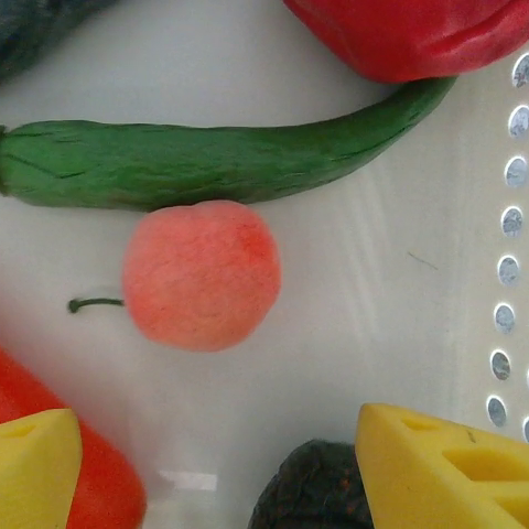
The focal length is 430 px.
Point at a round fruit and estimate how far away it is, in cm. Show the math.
Location: (202, 276)
Edge pixels: (122, 276), (281, 276)
Apparent span = 281 − 122 = 159 px
True span ≈ 4.2 cm
Distance from the camera = focal length × true span ÷ apparent span = 430 × 4.2 ÷ 159 = 11.4 cm
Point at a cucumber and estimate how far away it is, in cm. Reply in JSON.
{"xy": [191, 165], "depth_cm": 12.3}
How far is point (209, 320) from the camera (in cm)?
10.9
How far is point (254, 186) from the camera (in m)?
0.128
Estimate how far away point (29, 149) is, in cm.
12.0
